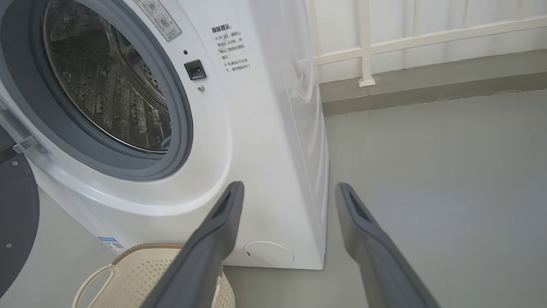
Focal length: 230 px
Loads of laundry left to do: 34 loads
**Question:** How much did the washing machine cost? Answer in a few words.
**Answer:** Can't tell from the photo.

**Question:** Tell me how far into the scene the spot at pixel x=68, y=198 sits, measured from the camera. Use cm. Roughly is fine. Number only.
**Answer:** 51

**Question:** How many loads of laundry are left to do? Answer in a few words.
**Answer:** 34 loads

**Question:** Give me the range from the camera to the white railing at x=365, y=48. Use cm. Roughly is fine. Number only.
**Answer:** 92

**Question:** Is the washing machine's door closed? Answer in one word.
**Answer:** No

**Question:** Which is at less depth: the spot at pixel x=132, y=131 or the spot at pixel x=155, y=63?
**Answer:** spot at pixel x=155, y=63

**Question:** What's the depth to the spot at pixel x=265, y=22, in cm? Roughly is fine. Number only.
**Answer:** 24

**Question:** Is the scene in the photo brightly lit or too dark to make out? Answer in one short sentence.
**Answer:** The scene is bright enough to make out clearly.

